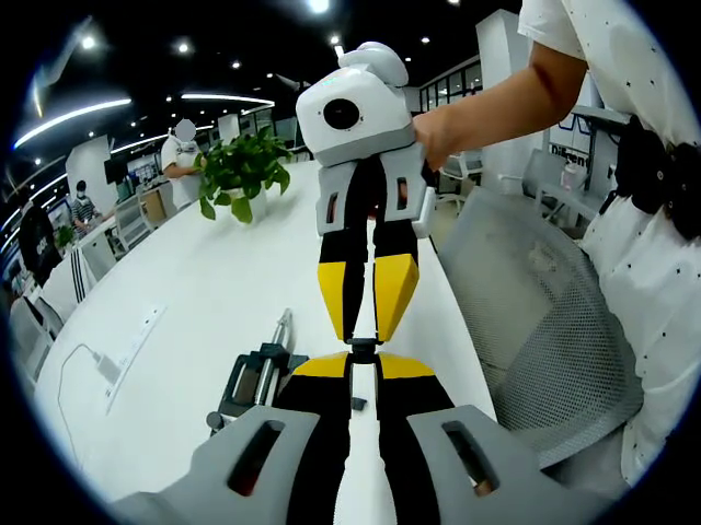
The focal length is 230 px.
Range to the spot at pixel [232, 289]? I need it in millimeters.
approximately 415 millimeters
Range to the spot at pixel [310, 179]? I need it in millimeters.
approximately 1152 millimeters
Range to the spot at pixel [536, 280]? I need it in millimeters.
approximately 236 millimeters
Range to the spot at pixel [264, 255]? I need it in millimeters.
approximately 522 millimeters
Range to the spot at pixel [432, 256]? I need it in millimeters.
approximately 463 millimeters
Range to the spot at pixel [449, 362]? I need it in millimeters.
approximately 255 millimeters
